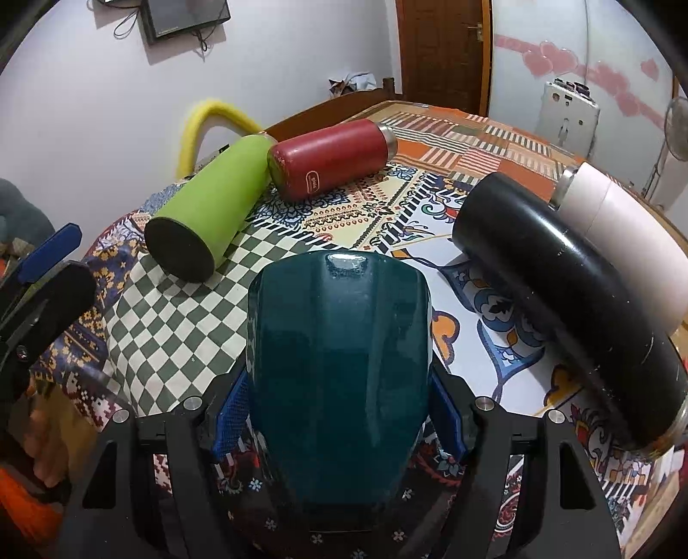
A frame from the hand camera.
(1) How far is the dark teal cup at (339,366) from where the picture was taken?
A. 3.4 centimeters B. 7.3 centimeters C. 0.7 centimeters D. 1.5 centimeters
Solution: B
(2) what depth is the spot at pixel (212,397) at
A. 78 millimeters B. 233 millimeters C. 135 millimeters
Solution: A
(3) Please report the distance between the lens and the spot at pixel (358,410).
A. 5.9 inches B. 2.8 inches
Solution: B
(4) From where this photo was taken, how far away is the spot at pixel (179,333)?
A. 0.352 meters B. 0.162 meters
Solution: B
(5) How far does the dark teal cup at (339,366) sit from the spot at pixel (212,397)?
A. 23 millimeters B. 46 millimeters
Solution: B
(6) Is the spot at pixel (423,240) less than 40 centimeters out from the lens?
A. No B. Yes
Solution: B
